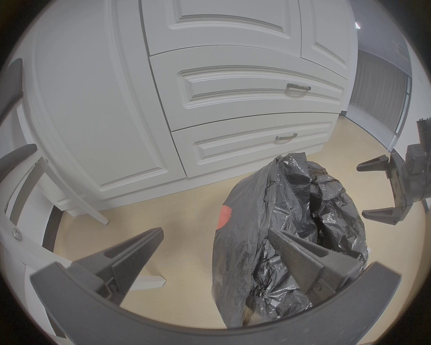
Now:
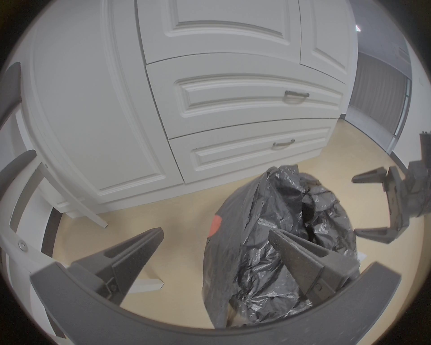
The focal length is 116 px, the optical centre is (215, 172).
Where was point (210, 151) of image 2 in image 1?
[213, 144]
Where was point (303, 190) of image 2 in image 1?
[310, 178]
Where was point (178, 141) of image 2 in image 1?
[180, 133]
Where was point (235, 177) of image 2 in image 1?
[238, 171]
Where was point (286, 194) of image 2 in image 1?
[295, 183]
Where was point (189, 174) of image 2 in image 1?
[191, 168]
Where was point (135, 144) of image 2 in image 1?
[137, 137]
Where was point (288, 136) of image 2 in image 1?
[291, 129]
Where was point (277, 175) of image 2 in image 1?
[286, 162]
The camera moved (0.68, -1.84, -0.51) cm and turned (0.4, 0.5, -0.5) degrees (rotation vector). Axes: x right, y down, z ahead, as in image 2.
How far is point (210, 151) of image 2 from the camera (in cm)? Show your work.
Match in image 1: (213, 144)
Lens distortion: small
With the camera's turn undone = (213, 144) rotated by (-0.4, -0.5, 0.5) degrees = (212, 145)
Disparity in y = 145 - 151 = -6 px, too small to triangulate
Estimated depth ≈ 35.4 cm
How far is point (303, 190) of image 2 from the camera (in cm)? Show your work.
Match in image 1: (310, 178)
Lens distortion: too large to triangulate
Estimated depth ≈ 15.2 cm
